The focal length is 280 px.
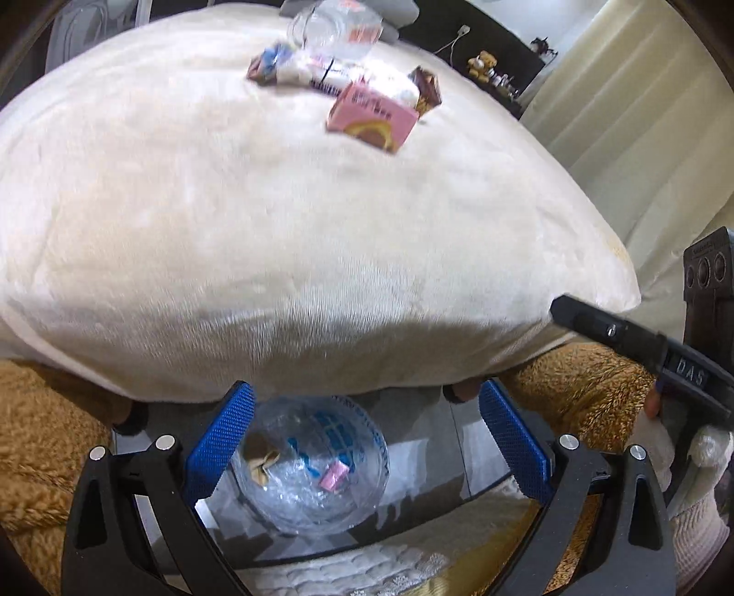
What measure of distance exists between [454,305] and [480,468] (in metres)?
0.672

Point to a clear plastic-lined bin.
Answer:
(317, 467)

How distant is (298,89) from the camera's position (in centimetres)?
20.3

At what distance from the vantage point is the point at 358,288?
0.529 ft

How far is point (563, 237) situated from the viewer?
0.326m

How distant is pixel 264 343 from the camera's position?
148mm

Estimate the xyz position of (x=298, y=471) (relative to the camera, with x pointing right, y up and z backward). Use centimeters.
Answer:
(-13.1, -30.9, -45.4)

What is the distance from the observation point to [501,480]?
633mm

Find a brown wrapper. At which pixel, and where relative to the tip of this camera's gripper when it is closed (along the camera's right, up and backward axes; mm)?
(426, 90), offset (64, 272, -110)

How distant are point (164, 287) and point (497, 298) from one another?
0.755 ft

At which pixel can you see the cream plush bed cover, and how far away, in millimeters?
(275, 229), 145 millimeters

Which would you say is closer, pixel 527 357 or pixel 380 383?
pixel 380 383

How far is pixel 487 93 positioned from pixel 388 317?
7.387 feet

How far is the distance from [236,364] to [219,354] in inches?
0.58

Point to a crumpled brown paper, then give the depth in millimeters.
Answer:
(258, 458), 422 millimeters

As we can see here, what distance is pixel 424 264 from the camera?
18.6 cm

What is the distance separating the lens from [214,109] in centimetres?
13.9

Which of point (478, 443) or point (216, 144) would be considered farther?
point (478, 443)

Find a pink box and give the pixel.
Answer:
(371, 117)

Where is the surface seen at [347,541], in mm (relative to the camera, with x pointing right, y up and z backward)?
(-42, -480, -429)

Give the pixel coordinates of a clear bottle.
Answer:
(330,23)

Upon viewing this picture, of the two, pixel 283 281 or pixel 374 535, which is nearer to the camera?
pixel 283 281

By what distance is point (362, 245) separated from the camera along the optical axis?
0.549 ft
